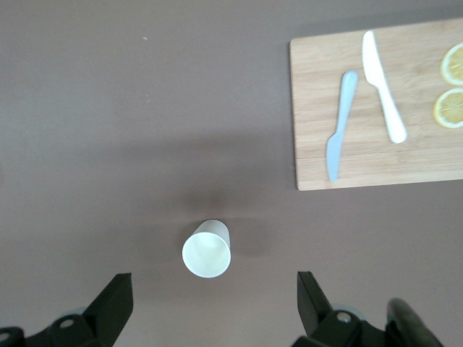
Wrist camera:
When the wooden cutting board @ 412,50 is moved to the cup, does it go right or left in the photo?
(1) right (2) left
(2)
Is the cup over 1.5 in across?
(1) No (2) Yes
(2)
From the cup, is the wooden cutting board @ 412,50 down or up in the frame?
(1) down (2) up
(2)
